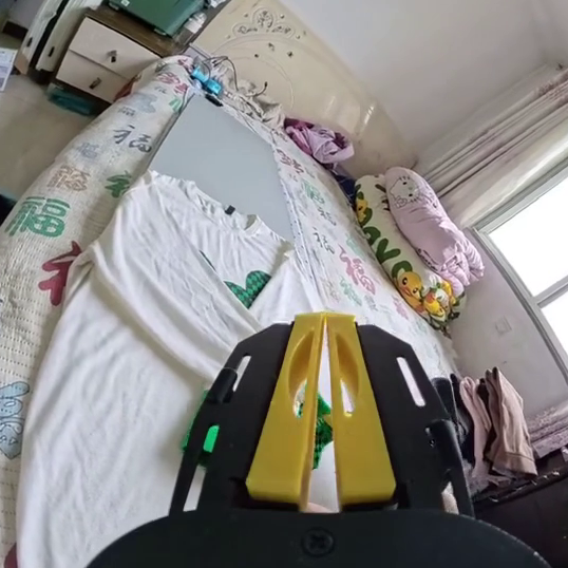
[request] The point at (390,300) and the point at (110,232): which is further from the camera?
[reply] The point at (390,300) is further away.
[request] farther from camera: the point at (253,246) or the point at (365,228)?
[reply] The point at (365,228) is more distant.
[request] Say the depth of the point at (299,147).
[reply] Depth: 6.1 feet.
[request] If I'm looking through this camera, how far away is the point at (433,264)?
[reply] Roughly 4.6 feet.
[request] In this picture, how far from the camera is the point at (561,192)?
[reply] Close to 5.2 feet.
